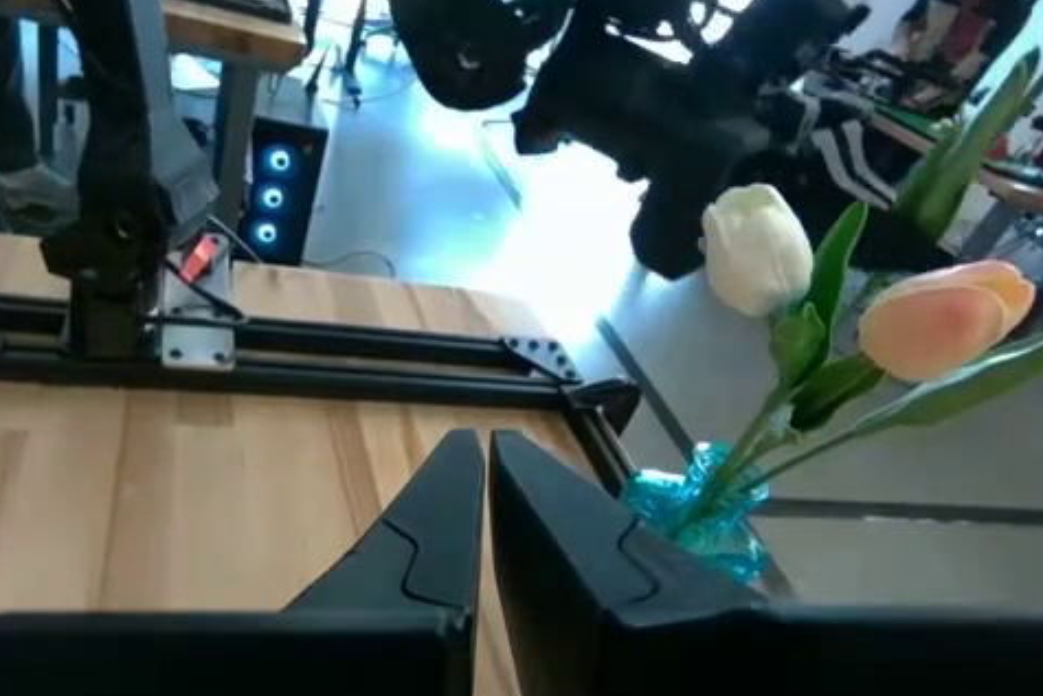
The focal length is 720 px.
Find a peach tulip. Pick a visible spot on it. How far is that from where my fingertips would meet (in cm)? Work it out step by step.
Where the fingertips would meet: pixel (500, 465), depth ~ 10.9 cm
Peach tulip: pixel (949, 310), depth ~ 19.9 cm
Forward = object depth - fingertip depth = 19.9 - 10.9 = 9.0 cm
Right of the fingertips ~ 13.6 cm
Down from the fingertips ~ -2.8 cm
Distance = sqrt(forward**2 + right**2 + down**2) = sqrt(9.0**2 + 13.6**2 + (-2.8)**2) = 16.5 cm
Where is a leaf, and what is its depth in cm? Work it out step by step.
Location: (798, 332)
Edges: (773, 359), (827, 329)
Size in pixels = sqrt((827 - 773)**2 + (359 - 329)**2) = 62 px
Real size ~ 2.1 cm
Distance from the camera = focal length * real size / size in pixels = 720 * 2.1 / 62 = 24.4 cm
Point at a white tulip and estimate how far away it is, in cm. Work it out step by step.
Location: (758, 253)
Edges: (724, 192), (781, 306)
Size in pixels = sqrt((781 - 724)**2 + (306 - 192)**2) = 127 px
Real size ~ 4.3 cm
Distance from the camera = focal length * real size / size in pixels = 720 * 4.3 / 127 = 24.4 cm
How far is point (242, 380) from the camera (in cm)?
51.9
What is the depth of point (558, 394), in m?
0.604
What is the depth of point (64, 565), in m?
0.378
